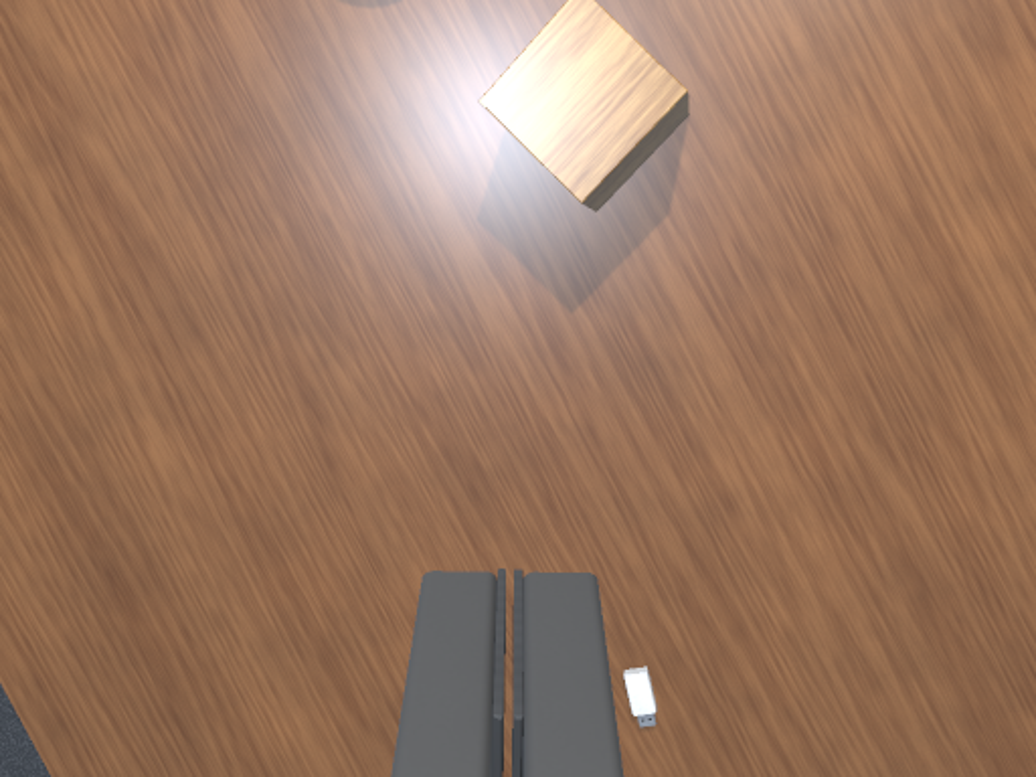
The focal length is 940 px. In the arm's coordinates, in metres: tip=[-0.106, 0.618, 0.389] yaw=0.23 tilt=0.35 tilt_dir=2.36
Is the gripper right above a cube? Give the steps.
Cube: at (587, 102)
Where the gripper would land: (638, 375)
Offset right in the picture ≈ -0.020 m
Offset up in the picture ≈ 0.113 m
Picture right, in the arm's axes = (cos(yaw), sin(yaw)) = (cos(0.23), sin(0.23)) = (0.974, 0.228)
Picture up, in the arm's axes = (-sin(yaw), cos(yaw)) = (-0.228, 0.974)
Move = offset right · picture right + offset up · picture up = -0.020 · (0.974, 0.228) + 0.113 · (-0.228, 0.974) = (-0.045, 0.106) m
Goal = tip + move = (-0.106, 0.618) + (-0.045, 0.106) = (-0.151, 0.724) m
Distance to move = √((-0.045)² + 0.106²) = 0.115 m
Lined up (within 0.02 m)? 0.115 ≥ 0.02, so no
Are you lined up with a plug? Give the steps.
Plug: at (640, 695)
Where the gripper would land: (638, 375)
Offset right in the picture ≈ 0.005 m
Offset up in the picture ≈ -0.153 m
Picture right, in the arm's axes = (cos(yaw), sin(yaw)) = (cos(0.23), sin(0.23)) = (0.974, 0.228)
Picture up, in the arm's axes = (-sin(yaw), cos(yaw)) = (-0.228, 0.974)
Move = offset right · picture right + offset up · picture up = 0.005 · (0.974, 0.228) + (-0.153) · (-0.228, 0.974) = (0.040, -0.148) m
Goal = tip + move = (-0.106, 0.618) + (0.040, -0.148) = (-0.066, 0.470) m
Distance to move = √(0.040² + (-0.148)²) = 0.153 m
Lined up (within 0.02 m)? 0.153 ≥ 0.02, so no
